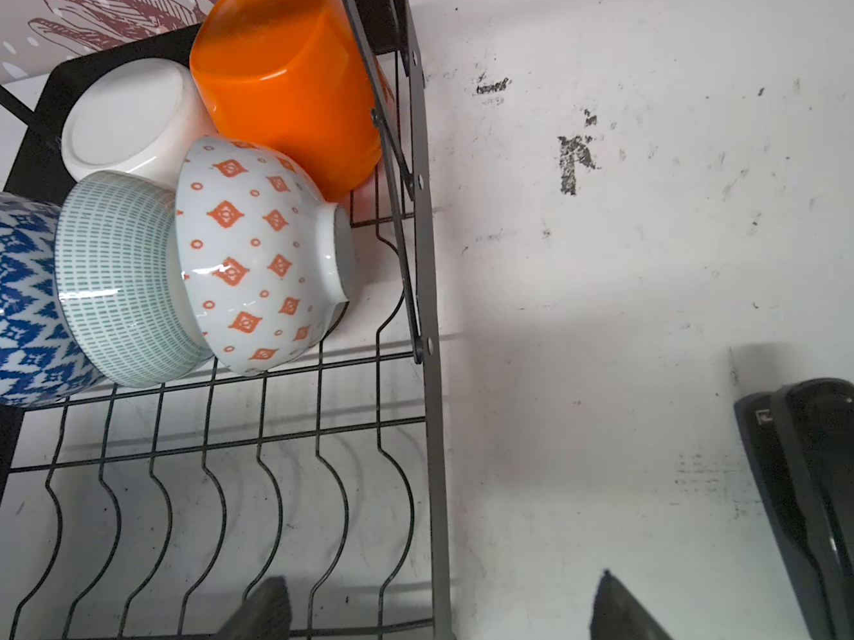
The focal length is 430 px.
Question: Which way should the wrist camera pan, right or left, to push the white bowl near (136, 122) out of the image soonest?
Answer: Right

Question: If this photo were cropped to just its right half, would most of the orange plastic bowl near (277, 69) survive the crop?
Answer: No

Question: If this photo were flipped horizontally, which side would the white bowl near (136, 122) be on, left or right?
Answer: Right

